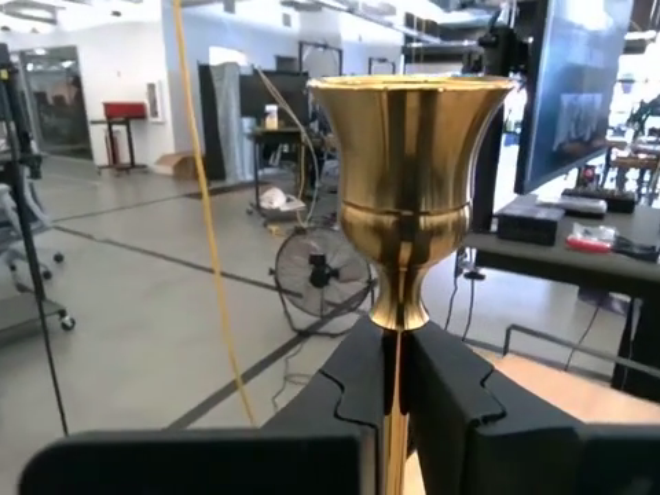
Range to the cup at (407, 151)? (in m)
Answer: ~0.08 m.
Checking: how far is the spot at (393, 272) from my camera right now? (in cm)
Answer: ~9 cm.
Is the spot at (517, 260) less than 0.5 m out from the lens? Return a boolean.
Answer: False
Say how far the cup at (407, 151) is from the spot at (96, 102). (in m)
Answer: ~6.63 m.
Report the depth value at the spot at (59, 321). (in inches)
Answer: ~101 in.
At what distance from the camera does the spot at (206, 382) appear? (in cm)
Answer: ~209 cm.
